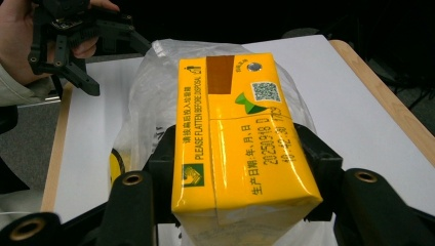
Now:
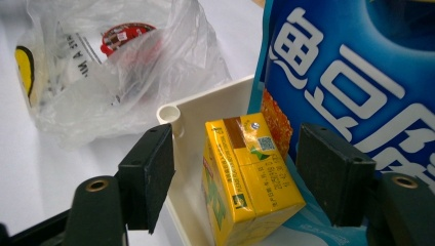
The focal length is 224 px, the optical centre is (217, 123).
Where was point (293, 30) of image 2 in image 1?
out of view
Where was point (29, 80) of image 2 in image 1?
hidden
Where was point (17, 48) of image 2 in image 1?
[113, 152]
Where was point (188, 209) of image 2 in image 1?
out of view
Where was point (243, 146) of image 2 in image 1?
moved
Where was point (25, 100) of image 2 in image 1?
hidden
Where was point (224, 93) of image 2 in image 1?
out of view
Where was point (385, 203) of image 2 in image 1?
on the gripper
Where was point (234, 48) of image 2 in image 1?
hidden
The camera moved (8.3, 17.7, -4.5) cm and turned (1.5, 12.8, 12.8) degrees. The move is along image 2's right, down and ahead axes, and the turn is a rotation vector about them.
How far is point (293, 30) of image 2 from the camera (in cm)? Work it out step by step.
In image 1: out of view, so can't triangulate
Estimated depth ≈ 13.7 cm
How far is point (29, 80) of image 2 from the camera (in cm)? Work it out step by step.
In image 1: hidden, so can't triangulate
Estimated depth ≈ 26.0 cm
